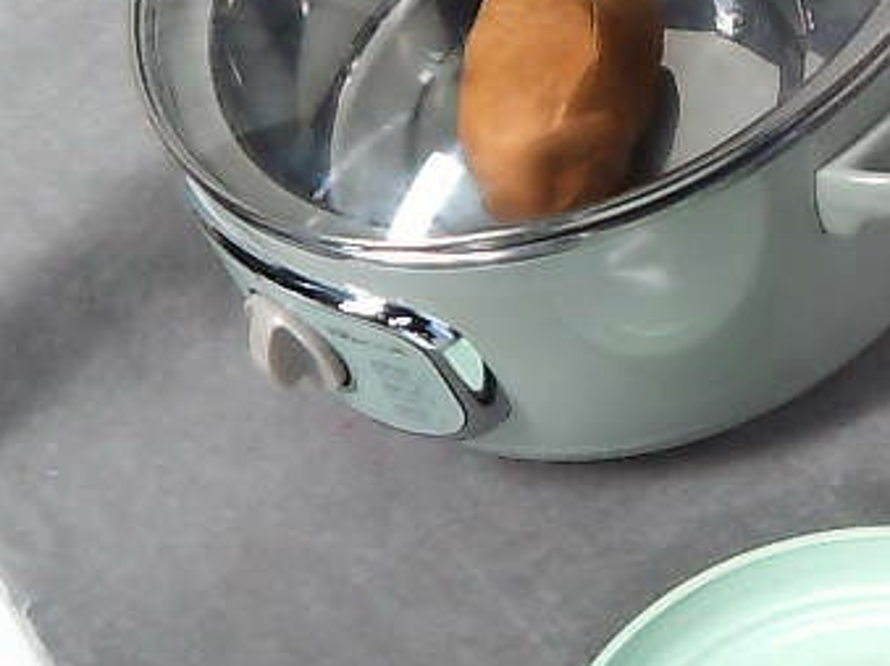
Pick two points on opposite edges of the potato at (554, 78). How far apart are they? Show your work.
Physical size ≈ 6.1 cm
Opposite edges: (465, 70), (658, 89)
Size in pixels = √((658 − 465)² + (89 − 70)²) = 194 px
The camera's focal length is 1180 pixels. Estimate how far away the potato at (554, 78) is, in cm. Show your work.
Distance from the camera = focal length × physical size ÷ size in pixels = 1180 × 6.1 ÷ 194 = 37.1 cm
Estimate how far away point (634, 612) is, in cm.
37.3
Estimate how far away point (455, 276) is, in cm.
29.2
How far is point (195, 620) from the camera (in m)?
0.432
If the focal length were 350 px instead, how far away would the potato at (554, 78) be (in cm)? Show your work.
Distance from the camera = focal length × physical size ÷ size in pixels = 350 × 6.1 ÷ 194 = 11.0 cm
